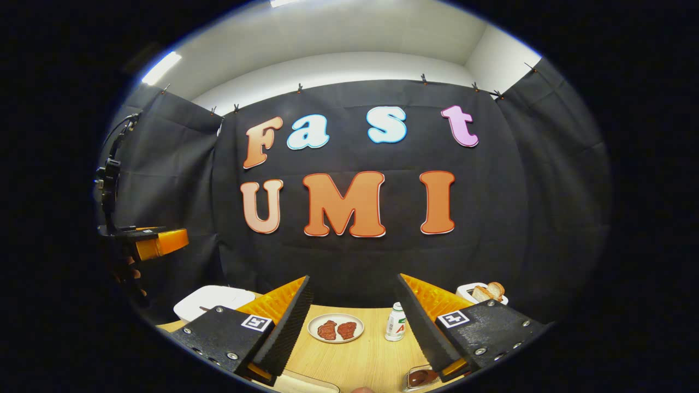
### What's the range from the camera to the spot at (429, 167)?
approx. 27.9 inches

### Depth to the spot at (240, 162), please.
approx. 31.6 inches

### How much distance lies between the spot at (240, 162) and the spot at (429, 167), point to point?
approx. 38.2 inches

### Judge whether the spot at (297, 220) lies more than 40 inches away from the camera.
no

### From the camera, how far is the spot at (476, 132)?
approx. 27.0 inches

